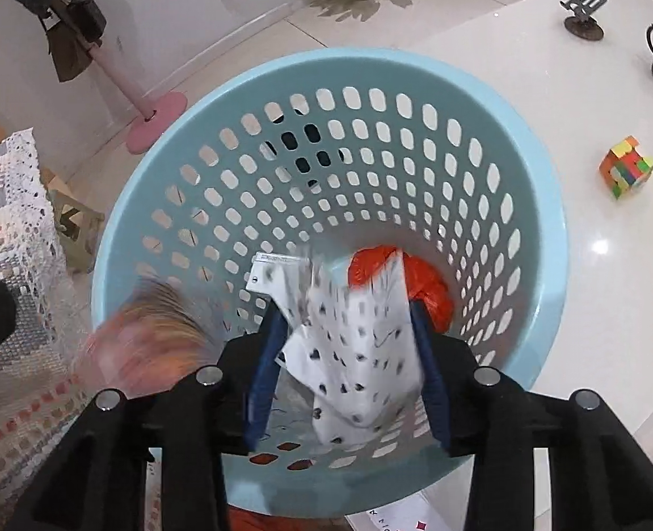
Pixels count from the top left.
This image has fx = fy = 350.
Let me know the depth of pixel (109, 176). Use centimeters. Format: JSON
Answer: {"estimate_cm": 142.3}
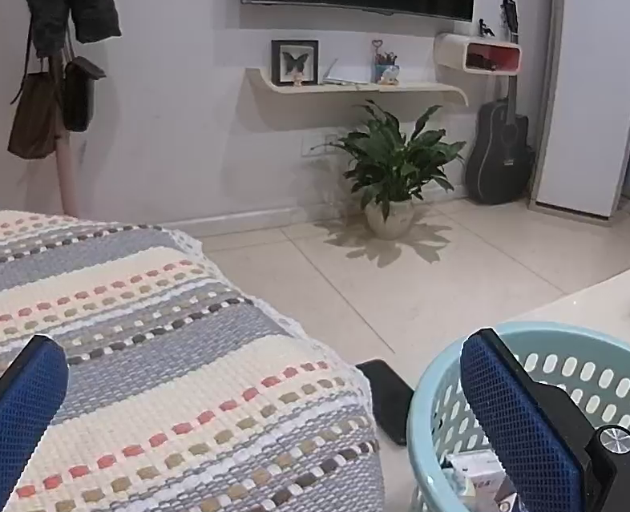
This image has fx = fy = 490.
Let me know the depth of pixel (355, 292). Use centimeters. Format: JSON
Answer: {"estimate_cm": 168.4}
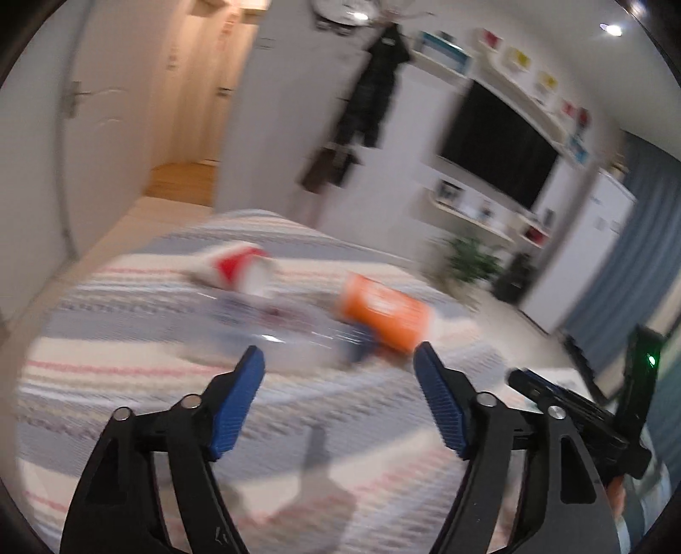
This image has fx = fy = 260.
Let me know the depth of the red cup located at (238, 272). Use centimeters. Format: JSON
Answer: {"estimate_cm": 24.3}
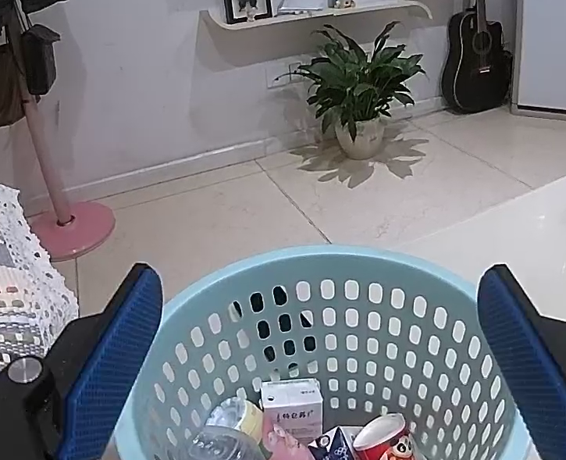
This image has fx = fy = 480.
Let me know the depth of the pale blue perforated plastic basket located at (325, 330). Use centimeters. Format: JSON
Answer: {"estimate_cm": 43.7}
